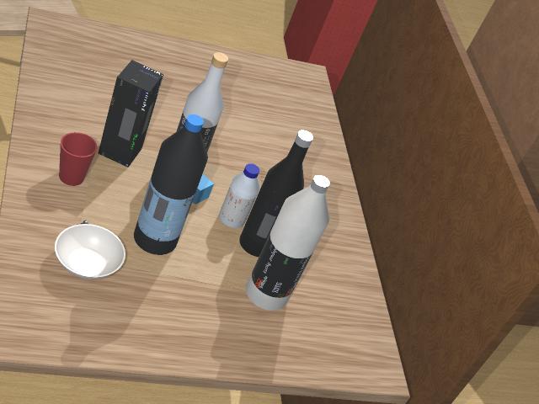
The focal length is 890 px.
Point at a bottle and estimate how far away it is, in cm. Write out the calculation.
Pixel: (172, 188)
Edge pixels: (151, 176), (195, 191)
Size in pixels = √((195 - 151)² + (191 - 176)²) = 46 px
Actual size ≈ 8.4 cm
Depth = focal length · actual size / size in pixels = 890 · 8.4 / 46 = 162.5 cm
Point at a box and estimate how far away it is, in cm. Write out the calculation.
Pixel: (130, 113)
Edge pixels: (109, 107), (150, 119)
Size in pixels = √((150 - 109)² + (119 - 107)²) = 43 px
Actual size ≈ 8.8 cm
Depth = focal length · actual size / size in pixels = 890 · 8.8 / 43 = 182.1 cm
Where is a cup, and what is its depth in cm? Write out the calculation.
Pixel: (76, 157)
Edge pixels: (62, 182), (83, 133)
Size in pixels = √((83 - 62)² + (182 - 133)²) = 53 px
Actual size ≈ 10.6 cm
Depth = focal length · actual size / size in pixels = 890 · 10.6 / 53 = 178.0 cm
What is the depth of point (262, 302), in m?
1.70
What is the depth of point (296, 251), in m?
1.60
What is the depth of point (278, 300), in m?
1.70
